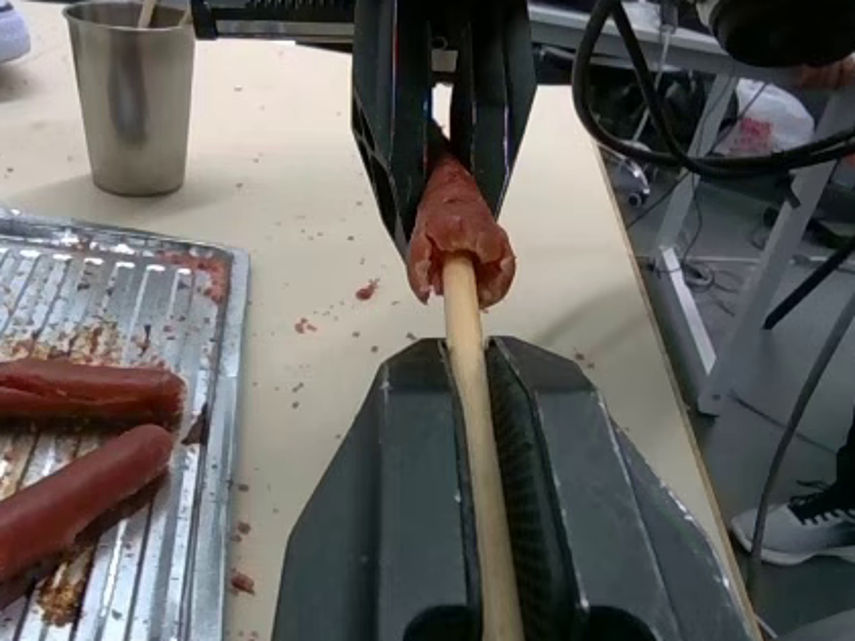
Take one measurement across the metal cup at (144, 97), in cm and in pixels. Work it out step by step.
Physical size ≈ 5.2 cm
Edges: (80, 97), (188, 97)
Apparent size = 188 - 80 = 108 px
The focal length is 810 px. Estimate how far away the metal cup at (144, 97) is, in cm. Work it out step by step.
Depth = focal length · physical size / apparent size = 810 · 5.2 / 108 = 39.0 cm
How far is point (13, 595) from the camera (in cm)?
20.1
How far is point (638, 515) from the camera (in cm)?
6.6
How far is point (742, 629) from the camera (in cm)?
6.1
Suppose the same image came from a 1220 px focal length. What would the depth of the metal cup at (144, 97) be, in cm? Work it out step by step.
Depth = focal length · physical size / apparent size = 1220 · 5.2 / 108 = 58.7 cm
